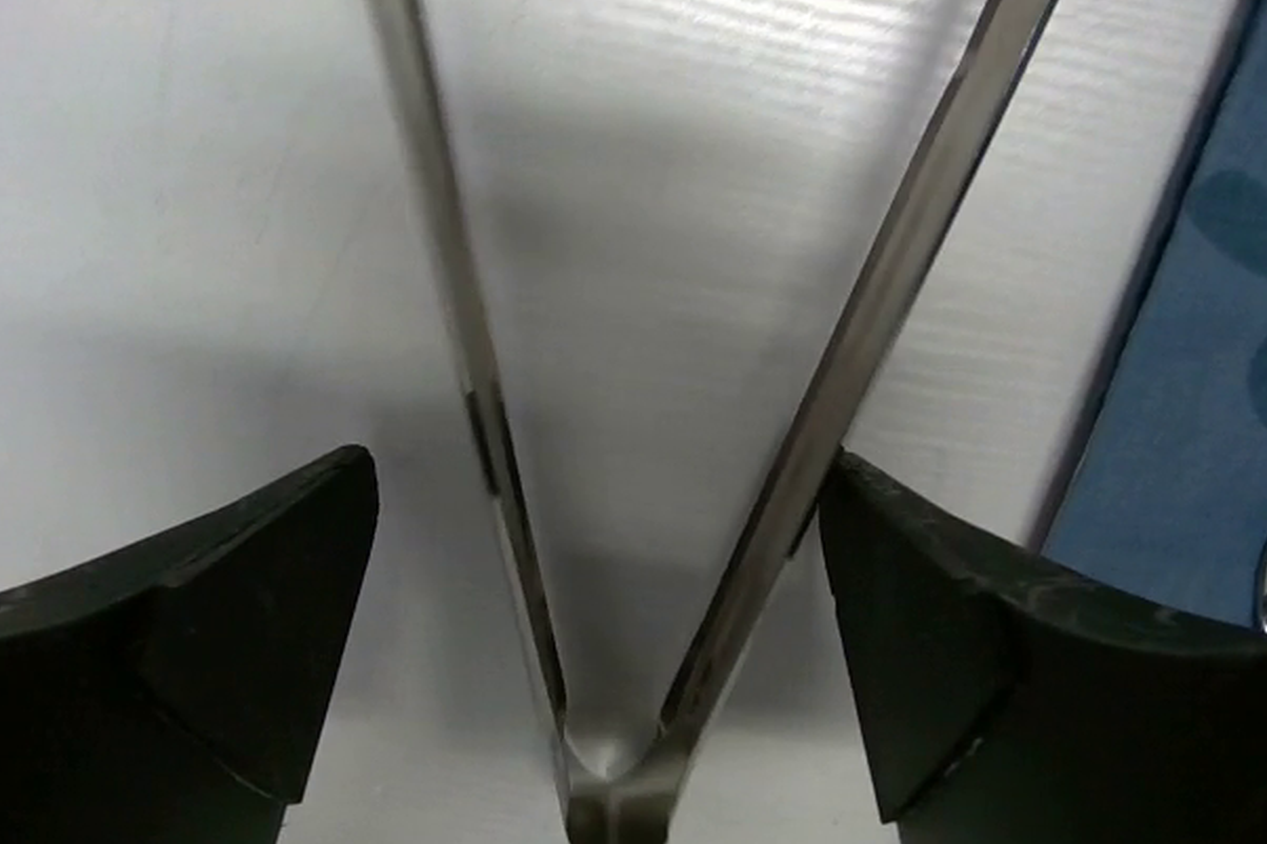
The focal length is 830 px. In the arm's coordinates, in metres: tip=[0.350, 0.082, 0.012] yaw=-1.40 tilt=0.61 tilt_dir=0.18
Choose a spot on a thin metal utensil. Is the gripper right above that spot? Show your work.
Thin metal utensil: at (619, 815)
Where the gripper would land: (594, 466)
Error right in the image ≈ 0.005 m
Error up in the image ≈ -0.083 m
Image right, in the arm's axes = (cos(yaw), sin(yaw)) = (cos(-1.40), sin(-1.40)) = (0.170, -0.985)
Image up, in the arm's axes = (-sin(yaw), cos(yaw)) = (0.985, 0.170)
Move = error right * image right + error up * image up = 0.005 * (0.170, -0.985) + (-0.083) * (0.985, 0.170) = (-0.081, -0.019) m
Goal = tip + move = (0.350, 0.082) + (-0.081, -0.019) = (0.269, 0.063) m
Length of the move = sqrt((-0.081)^2 + (-0.019)^2) = 0.083 m
Lined up (within 0.02 m)? 0.083 >= 0.02, so no
